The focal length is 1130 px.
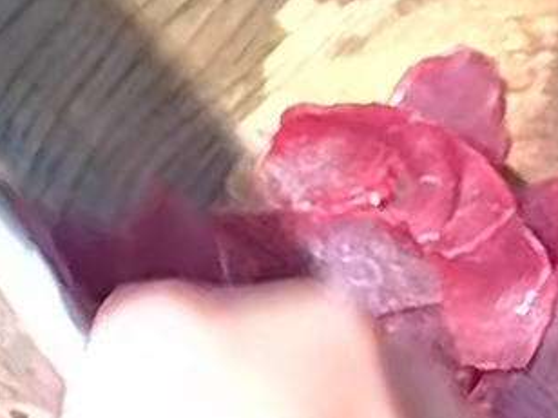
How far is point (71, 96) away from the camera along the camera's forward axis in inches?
12.45

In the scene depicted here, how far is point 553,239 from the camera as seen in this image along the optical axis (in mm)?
277

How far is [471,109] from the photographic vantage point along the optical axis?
0.291 metres

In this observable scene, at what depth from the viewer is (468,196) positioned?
0.882ft

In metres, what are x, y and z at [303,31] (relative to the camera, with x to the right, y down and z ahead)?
(0.007, -0.048, 0.308)

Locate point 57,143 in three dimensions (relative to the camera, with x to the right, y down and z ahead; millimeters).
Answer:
(-57, -18, 313)

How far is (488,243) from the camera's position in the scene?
268 mm

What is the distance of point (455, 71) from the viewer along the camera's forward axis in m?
0.294

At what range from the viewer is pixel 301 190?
0.294 metres

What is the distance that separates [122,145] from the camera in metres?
0.309

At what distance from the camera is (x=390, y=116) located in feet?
0.879
